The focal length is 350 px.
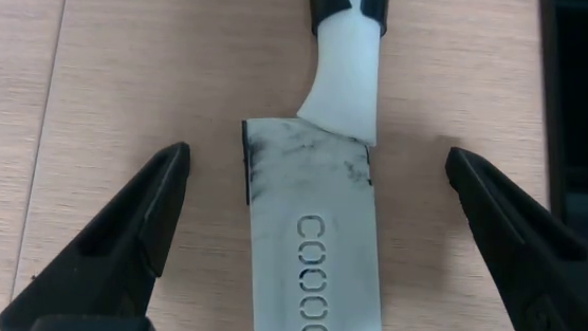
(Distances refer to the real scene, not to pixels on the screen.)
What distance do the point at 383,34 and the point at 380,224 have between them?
0.218 feet

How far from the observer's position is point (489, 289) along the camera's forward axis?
115mm

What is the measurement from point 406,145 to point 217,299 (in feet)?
0.272

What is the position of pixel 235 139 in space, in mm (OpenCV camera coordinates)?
(-21, -9, 121)

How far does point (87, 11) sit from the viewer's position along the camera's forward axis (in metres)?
0.127

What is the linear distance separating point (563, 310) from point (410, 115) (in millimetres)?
72

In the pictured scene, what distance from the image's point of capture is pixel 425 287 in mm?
114

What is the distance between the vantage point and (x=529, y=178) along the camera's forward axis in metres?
0.121

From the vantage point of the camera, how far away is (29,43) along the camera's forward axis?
0.410ft

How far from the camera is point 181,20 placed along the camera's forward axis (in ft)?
0.418

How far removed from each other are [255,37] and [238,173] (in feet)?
0.167

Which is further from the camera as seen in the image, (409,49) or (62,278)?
(409,49)

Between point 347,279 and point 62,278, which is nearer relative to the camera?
point 62,278

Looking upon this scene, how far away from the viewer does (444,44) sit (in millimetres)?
127

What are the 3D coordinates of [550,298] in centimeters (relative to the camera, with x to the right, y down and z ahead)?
(5.4, 2.8, 7.2)

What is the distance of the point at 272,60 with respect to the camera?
4.93 inches

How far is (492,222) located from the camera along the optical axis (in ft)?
0.304

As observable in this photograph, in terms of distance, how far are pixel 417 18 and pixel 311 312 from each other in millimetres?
110

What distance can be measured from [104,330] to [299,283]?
0.187 ft

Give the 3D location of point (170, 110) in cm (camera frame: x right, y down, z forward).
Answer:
(-4.4, -2.0, 12.2)
